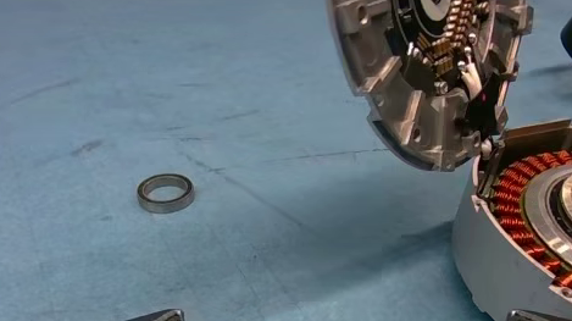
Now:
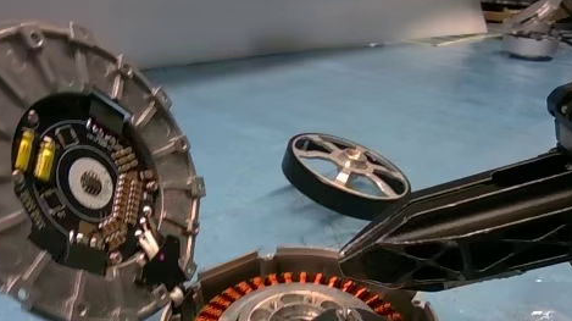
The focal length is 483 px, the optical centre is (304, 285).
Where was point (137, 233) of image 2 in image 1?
[459, 64]
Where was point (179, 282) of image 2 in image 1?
[490, 134]
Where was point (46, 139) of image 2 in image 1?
out of view
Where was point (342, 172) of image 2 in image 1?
out of view
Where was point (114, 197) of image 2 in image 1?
[450, 11]
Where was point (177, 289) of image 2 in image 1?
[487, 141]
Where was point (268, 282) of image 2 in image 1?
out of view
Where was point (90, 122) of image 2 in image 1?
out of view
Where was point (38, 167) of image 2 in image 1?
out of view
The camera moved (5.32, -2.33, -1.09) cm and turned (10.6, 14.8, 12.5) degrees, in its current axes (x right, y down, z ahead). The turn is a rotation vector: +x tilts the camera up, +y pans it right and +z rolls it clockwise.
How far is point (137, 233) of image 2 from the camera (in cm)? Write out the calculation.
Same point in image 1: (459, 64)
Lens distortion: small
With the camera's turn undone = (459, 64) rotated by (-10.6, -14.8, -12.5) degrees = (288, 158)
Shift in x = 288 − 137 = 151 px
Pixels from centre = 288 − 304 = -16 px
Depth = (focal length × move right − pixels from centre × move ahead) / shift = (483 × 5.32 − (-16) × (-1.09)) / 151 = (2569.56 − 17.44) / 151 = 2552.12 / 151 = 16.9 cm
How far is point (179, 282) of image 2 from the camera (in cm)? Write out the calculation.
Same point in image 1: (490, 134)
Lens distortion: small
With the camera's turn undone = (490, 134) rotated by (-10.6, -14.8, -12.5) degrees = (329, 213)
Shift in x = 329 − 179 = 150 px
Pixels from centre = 329 − 304 = 25 px
Depth = (focal length × move right − pixels from centre × move ahead) / shift = (483 × 5.32 − 25 × (-1.09)) / 150 = (2569.56 − (-27.25)) / 150 = 2596.81 / 150 = 17.3 cm
